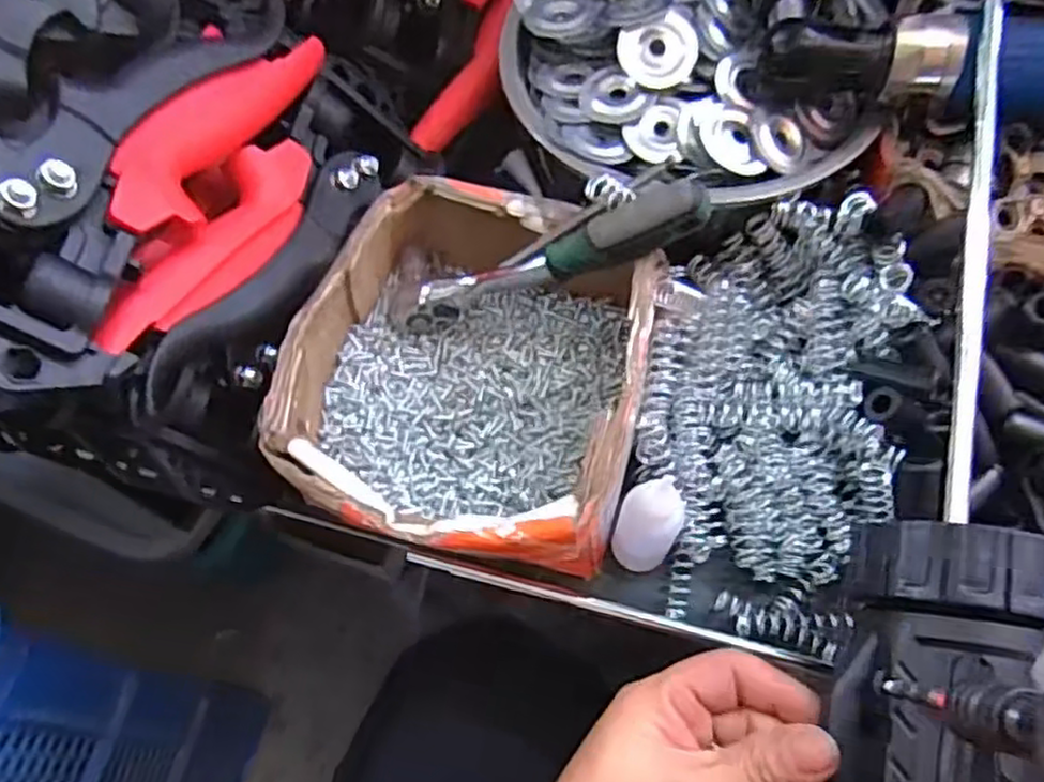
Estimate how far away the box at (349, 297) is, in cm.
33.4
